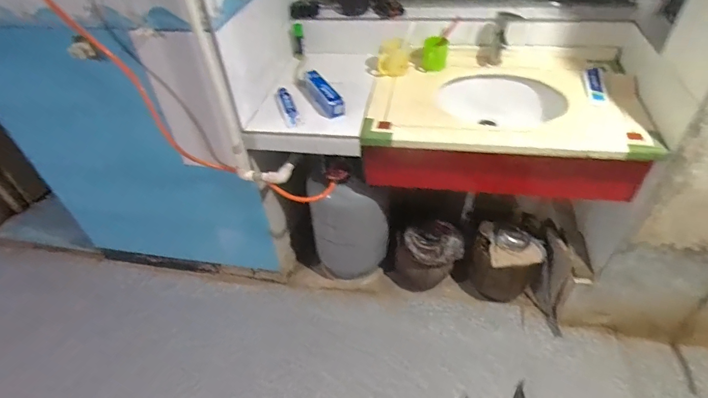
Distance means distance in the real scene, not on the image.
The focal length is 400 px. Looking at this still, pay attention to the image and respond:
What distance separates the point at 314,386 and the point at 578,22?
1.559 metres

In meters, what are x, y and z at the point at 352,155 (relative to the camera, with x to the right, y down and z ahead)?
(-0.006, -0.134, 1.256)

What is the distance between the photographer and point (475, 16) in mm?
1348

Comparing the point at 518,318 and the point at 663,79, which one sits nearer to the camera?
the point at 663,79

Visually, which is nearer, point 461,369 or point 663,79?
point 663,79

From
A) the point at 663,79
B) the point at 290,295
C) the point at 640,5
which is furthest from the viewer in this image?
the point at 290,295

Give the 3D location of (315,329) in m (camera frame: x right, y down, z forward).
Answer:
(-0.157, 0.525, 1.628)

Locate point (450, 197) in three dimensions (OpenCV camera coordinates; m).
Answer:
(0.382, -0.005, 1.600)

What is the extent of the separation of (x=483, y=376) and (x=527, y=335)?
0.261m

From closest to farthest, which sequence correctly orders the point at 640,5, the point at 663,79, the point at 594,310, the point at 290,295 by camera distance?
the point at 663,79
the point at 640,5
the point at 594,310
the point at 290,295

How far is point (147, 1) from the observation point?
982 mm

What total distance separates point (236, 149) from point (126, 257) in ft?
3.697

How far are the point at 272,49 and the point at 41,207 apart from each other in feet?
4.740

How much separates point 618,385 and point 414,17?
4.658 feet

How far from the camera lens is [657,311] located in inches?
55.50

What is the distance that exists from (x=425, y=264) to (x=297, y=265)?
56.5cm

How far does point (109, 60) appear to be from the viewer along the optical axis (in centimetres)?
125.6

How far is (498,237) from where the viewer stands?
1489mm

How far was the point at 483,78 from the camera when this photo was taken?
1.364 meters

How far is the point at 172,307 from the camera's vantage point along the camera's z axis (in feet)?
5.903

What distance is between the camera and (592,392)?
1359 mm

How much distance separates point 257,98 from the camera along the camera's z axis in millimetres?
1291

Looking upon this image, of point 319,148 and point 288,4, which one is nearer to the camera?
point 319,148
